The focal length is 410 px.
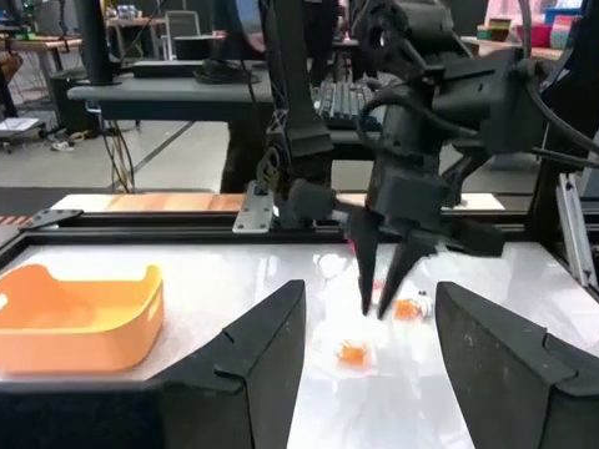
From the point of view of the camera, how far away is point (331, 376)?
1.176 feet

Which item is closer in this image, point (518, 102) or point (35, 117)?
point (518, 102)

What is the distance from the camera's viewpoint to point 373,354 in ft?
1.244

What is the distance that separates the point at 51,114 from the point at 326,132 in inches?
175.66

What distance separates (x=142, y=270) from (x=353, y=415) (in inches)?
12.88

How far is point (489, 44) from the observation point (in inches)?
103.57

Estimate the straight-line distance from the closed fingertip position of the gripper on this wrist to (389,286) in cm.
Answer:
25.1

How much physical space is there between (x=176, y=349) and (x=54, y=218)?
13.70 inches

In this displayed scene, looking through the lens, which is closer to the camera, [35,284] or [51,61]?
[35,284]

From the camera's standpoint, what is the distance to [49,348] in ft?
1.152

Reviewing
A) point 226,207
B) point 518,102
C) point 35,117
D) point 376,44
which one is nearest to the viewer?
point 518,102

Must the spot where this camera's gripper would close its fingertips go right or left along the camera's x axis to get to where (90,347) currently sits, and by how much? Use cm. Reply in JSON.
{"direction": "left", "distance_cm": 19.3}

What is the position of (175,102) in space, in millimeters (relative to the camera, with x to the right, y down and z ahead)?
(-251, -248, 850)

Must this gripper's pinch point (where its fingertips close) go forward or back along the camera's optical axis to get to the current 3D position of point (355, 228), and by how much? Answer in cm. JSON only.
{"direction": "forward", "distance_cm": 23.3}

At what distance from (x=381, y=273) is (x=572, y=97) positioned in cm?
31.8

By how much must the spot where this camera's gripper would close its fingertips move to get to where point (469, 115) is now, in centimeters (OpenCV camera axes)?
(10.7, -10.1, 18.2)

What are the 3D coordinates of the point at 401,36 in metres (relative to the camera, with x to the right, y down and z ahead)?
(0.081, -0.150, 0.317)

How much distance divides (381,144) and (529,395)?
30.2 centimetres

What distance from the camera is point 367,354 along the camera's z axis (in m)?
0.379

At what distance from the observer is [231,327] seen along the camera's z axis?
0.255ft

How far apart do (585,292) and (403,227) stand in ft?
0.975

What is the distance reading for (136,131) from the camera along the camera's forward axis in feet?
13.580

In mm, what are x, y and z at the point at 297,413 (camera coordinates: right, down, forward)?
(-1, 153, 326)

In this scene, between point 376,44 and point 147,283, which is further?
point 147,283

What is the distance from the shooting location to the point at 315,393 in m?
0.343

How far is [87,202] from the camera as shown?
683 millimetres

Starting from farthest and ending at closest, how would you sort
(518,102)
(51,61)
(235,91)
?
(51,61) → (235,91) → (518,102)
